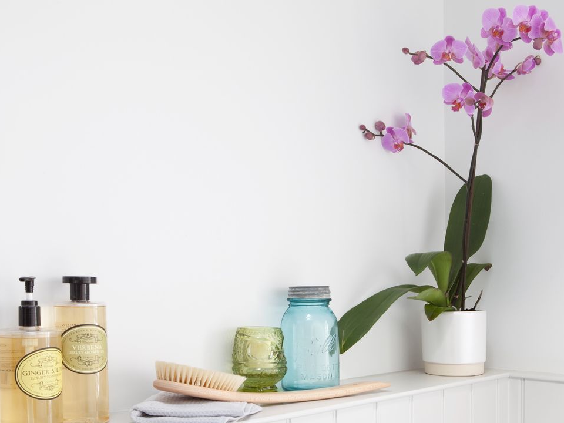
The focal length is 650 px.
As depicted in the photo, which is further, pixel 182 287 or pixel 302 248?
pixel 302 248

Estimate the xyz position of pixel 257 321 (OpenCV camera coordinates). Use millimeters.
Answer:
(-42, 186, 1096)

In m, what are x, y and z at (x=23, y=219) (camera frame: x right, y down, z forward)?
(-0.34, 0.01, 0.84)

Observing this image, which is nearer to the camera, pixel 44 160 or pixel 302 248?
pixel 44 160

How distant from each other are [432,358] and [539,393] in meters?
0.21

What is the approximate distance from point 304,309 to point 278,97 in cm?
38

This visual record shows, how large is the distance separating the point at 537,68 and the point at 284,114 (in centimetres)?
55

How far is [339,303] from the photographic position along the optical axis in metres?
1.24

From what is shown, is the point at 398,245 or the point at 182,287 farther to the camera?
the point at 398,245

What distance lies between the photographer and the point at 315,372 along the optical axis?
41.8 inches

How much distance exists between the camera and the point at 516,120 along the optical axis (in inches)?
53.5

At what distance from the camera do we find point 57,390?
77cm

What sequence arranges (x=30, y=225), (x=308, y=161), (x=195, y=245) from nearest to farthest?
(x=30, y=225), (x=195, y=245), (x=308, y=161)

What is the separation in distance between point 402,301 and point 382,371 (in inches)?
6.1

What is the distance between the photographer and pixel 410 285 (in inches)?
49.9

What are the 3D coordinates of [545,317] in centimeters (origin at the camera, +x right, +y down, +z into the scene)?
(52, 21, 129)

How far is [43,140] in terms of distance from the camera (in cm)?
86

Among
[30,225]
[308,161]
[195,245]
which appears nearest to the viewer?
[30,225]

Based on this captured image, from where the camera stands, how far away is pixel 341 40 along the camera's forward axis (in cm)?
128

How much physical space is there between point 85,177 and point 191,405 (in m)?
0.34

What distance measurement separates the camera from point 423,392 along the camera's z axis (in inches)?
43.9

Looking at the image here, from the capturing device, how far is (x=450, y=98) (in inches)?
48.8

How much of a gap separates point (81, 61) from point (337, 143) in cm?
53
